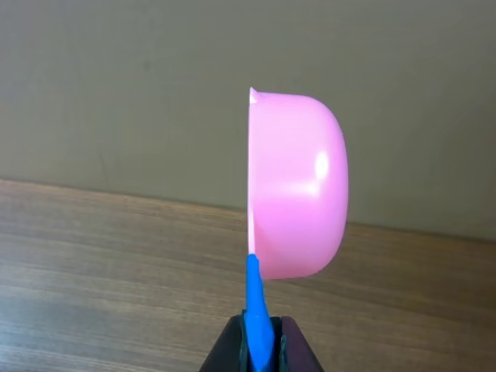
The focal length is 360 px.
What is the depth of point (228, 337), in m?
0.08
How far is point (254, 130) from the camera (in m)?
0.11
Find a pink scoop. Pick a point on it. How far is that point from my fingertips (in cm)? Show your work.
Where the fingertips would meet: at (263, 334), depth ≈ 9.5 cm
Pink scoop: at (296, 143), depth ≈ 11.2 cm
Forward = object depth - fingertip depth = 11.2 - 9.5 = 1.7 cm
Right of the fingertips ≈ 1.0 cm
Down from the fingertips ≈ -5.2 cm
Total distance = sqrt(forward^2 + right^2 + down^2) = sqrt(1.7^2 + 1.0^2 + (-5.2)^2) = 5.6 cm
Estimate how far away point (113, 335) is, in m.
0.38
